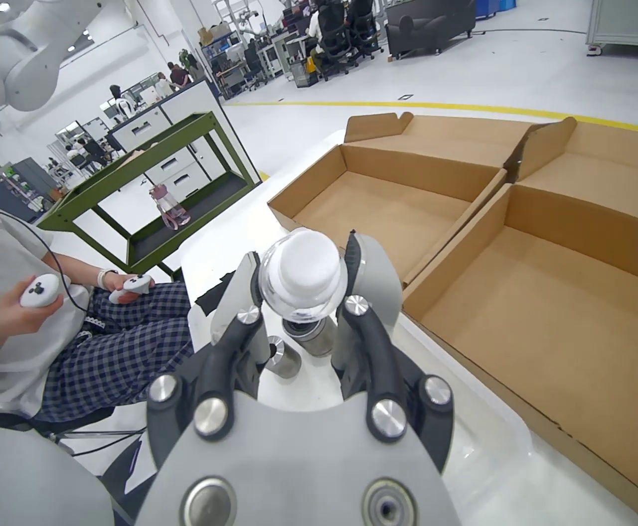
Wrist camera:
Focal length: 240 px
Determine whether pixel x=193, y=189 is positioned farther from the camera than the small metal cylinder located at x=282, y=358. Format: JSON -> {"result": true}
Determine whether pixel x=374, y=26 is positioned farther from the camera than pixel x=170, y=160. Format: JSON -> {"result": true}
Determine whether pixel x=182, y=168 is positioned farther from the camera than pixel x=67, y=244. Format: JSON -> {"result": false}
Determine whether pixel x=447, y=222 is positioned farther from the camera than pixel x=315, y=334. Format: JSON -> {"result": true}
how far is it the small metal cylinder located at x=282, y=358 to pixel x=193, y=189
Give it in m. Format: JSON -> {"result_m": 2.01}
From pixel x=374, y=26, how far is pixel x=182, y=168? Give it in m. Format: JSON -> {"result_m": 3.94}
